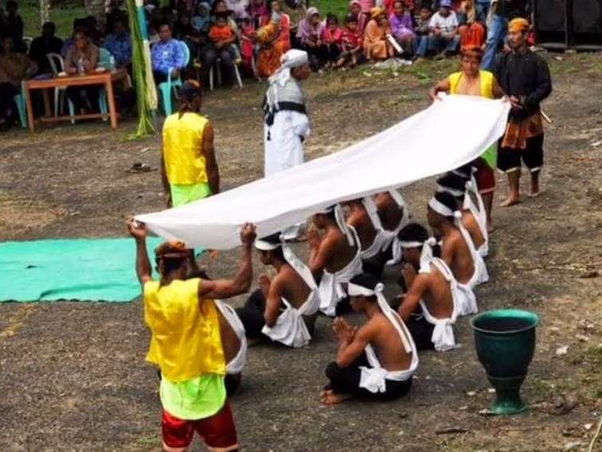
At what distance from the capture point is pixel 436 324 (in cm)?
785

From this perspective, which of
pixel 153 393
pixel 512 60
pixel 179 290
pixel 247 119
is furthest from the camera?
pixel 247 119

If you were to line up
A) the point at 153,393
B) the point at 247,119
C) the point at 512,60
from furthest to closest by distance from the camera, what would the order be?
the point at 247,119 → the point at 512,60 → the point at 153,393

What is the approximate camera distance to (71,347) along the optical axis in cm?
847

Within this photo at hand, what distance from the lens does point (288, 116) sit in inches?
385

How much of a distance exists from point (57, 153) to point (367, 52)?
5629mm

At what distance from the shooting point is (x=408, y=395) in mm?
7174

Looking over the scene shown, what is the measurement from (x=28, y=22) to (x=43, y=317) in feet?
67.9

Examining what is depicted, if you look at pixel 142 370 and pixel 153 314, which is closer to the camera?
pixel 153 314

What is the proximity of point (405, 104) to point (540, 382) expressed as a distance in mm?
8716

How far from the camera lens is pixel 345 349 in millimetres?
7046

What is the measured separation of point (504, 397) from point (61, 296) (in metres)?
4.01

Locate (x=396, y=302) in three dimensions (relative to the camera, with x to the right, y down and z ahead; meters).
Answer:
(0.61, 0.48, 8.14)

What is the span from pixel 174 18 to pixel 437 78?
3998 millimetres

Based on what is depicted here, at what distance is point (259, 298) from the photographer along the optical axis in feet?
27.2

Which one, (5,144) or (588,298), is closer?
(588,298)

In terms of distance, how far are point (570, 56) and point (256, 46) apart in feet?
14.7

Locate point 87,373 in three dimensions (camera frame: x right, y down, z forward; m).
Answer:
(-1.33, 0.92, 7.98)

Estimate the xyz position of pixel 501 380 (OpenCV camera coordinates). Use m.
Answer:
(1.05, 0.81, 6.69)

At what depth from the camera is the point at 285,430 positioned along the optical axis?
6867mm

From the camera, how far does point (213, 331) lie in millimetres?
6106

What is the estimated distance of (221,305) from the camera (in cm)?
686

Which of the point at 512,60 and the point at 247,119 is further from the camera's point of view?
the point at 247,119
